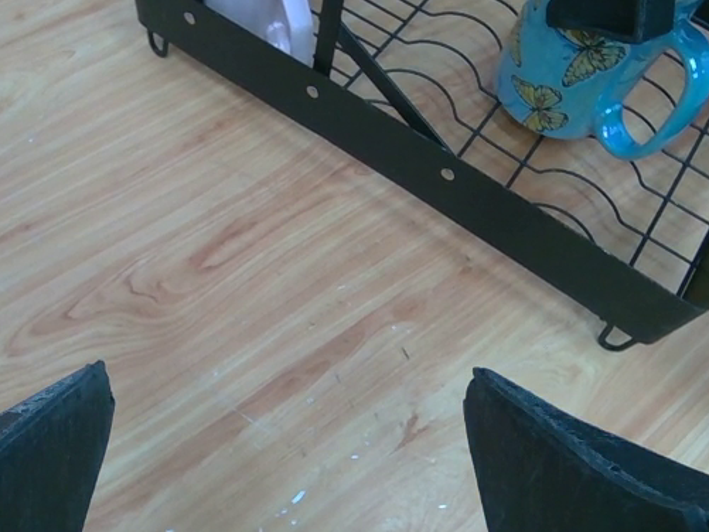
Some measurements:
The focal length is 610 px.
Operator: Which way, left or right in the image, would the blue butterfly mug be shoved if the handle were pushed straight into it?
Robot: left
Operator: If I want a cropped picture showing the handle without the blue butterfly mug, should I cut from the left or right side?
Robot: left
